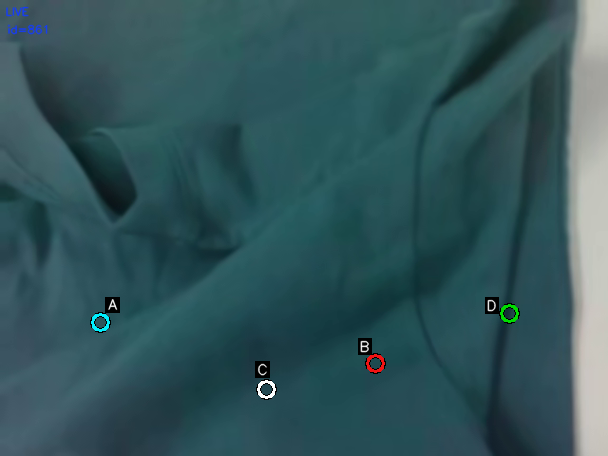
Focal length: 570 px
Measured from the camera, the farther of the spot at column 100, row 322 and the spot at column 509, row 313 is the spot at column 100, row 322.
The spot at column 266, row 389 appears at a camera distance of twenty-three centimetres.
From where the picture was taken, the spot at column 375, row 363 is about twenty-two centimetres away.
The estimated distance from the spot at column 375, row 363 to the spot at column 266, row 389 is four centimetres.
